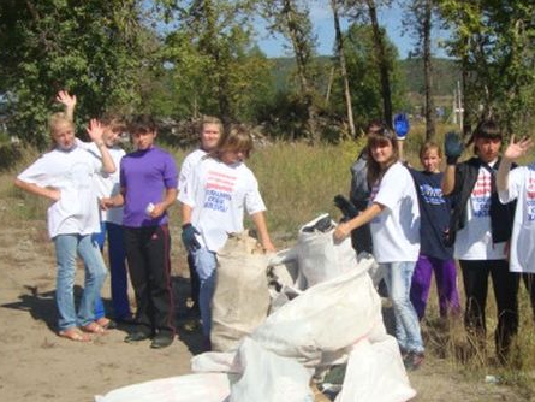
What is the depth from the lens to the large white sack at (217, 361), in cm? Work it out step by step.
Edges: (190, 364), (238, 361)
Actual size parallel to the image plane ≈ 30.4 cm
Size in pixels = sqrt((238 - 190)^2 + (364 - 361)^2) = 48 px
Focal length ≈ 710 px
Distance from the camera = focal length * actual size / size in pixels = 710 * 30.4 / 48 = 449.7 cm
